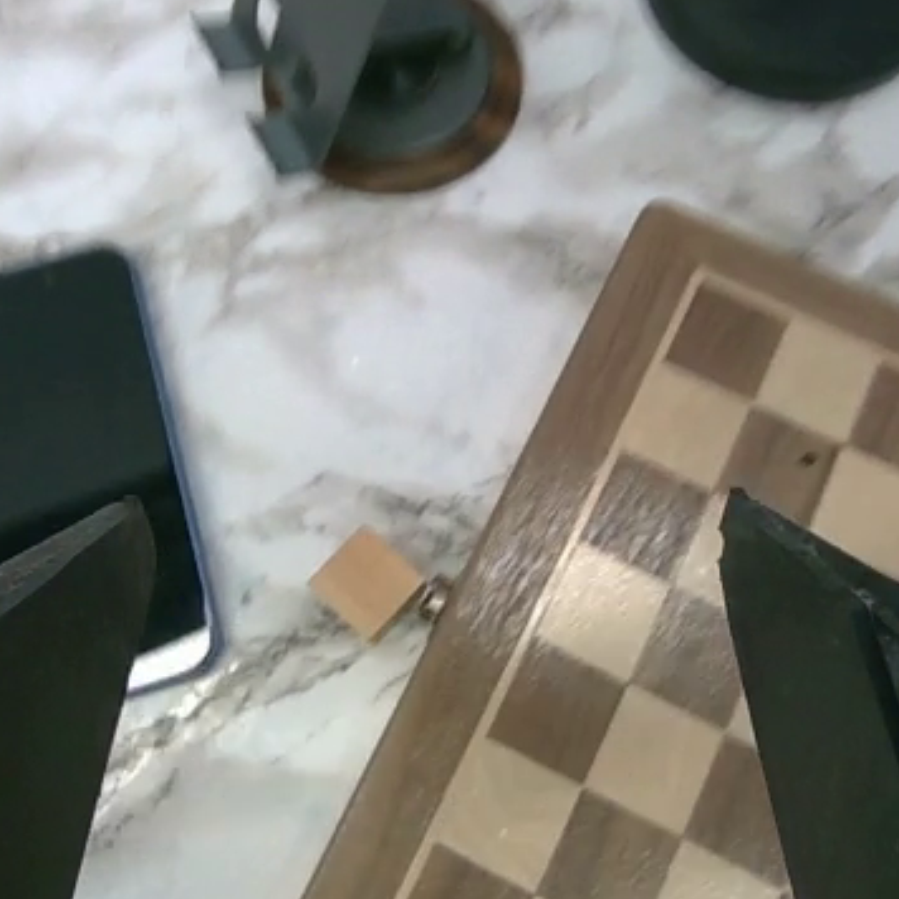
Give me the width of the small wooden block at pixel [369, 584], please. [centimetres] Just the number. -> 2.6
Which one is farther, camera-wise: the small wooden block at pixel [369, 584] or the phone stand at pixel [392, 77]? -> phone stand
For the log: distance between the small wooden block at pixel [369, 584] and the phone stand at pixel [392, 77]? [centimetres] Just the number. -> 17.5
